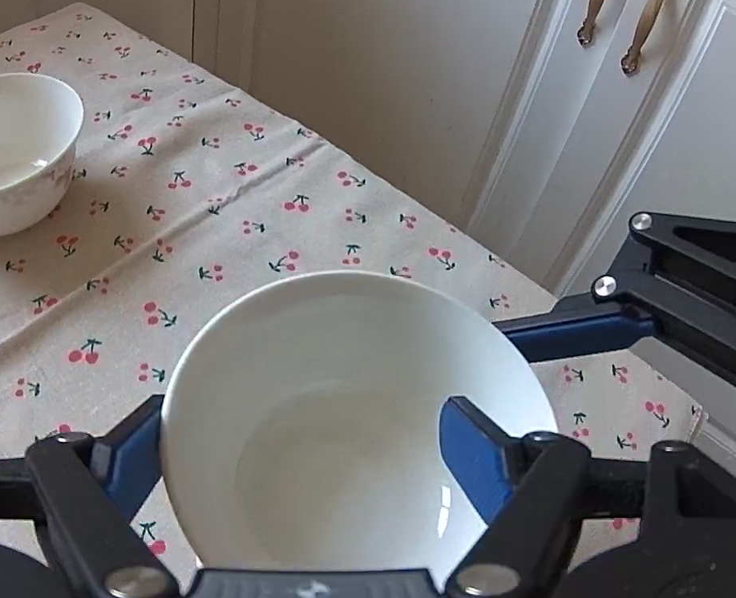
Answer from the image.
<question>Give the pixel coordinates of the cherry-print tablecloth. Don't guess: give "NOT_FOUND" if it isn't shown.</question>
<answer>[200, 224]</answer>
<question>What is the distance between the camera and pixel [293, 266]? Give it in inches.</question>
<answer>The camera is 12.5 in from pixel [293, 266].</answer>
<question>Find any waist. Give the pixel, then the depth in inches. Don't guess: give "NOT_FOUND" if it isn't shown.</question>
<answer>NOT_FOUND</answer>
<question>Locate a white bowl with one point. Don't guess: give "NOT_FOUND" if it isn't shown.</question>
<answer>[360, 417]</answer>
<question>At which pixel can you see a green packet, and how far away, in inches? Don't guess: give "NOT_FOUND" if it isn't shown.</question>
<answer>NOT_FOUND</answer>
